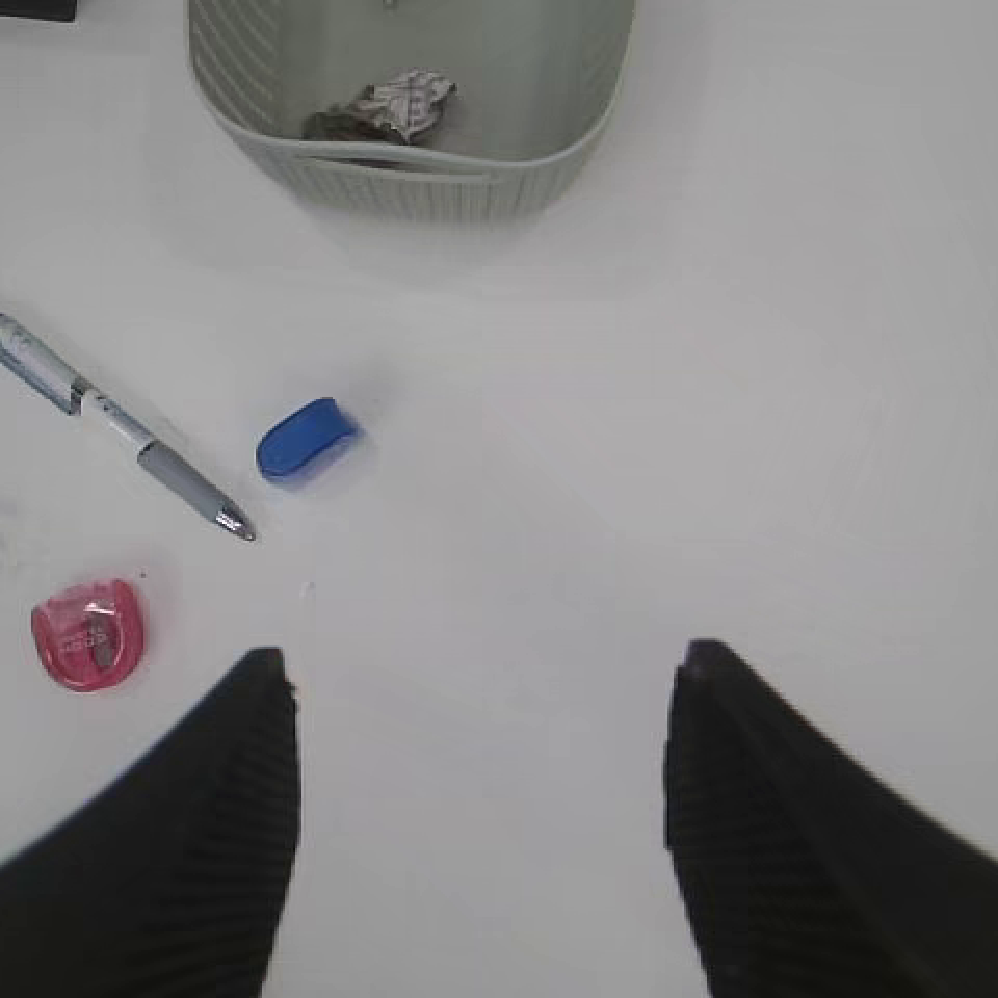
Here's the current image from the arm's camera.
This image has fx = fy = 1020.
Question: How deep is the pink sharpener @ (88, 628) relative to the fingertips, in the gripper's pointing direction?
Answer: Roughly 237 millimeters

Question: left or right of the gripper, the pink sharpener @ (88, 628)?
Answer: Left

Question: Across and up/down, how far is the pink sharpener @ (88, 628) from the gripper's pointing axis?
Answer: 146 millimeters left; 149 millimeters down

